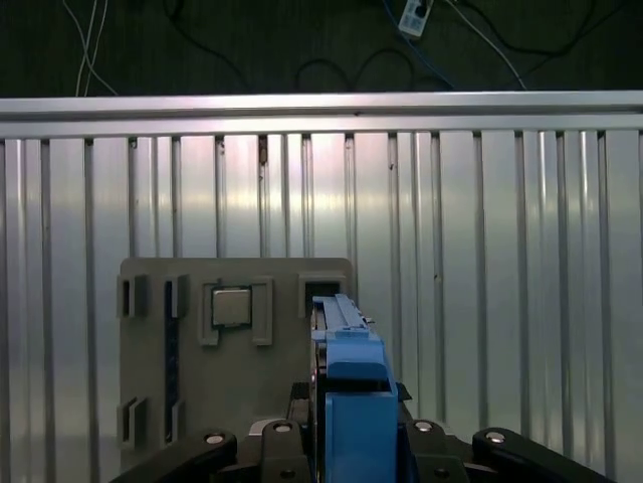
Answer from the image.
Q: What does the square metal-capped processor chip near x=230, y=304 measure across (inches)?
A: 1.3 in.
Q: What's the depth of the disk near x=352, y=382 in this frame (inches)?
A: 4.6 in.
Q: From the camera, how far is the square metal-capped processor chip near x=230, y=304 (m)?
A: 0.348 m.
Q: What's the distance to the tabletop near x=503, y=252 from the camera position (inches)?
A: 14.6 in.
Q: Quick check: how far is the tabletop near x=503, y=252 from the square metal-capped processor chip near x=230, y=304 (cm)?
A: 25.5 cm.
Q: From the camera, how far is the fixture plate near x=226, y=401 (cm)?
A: 35.6 cm.
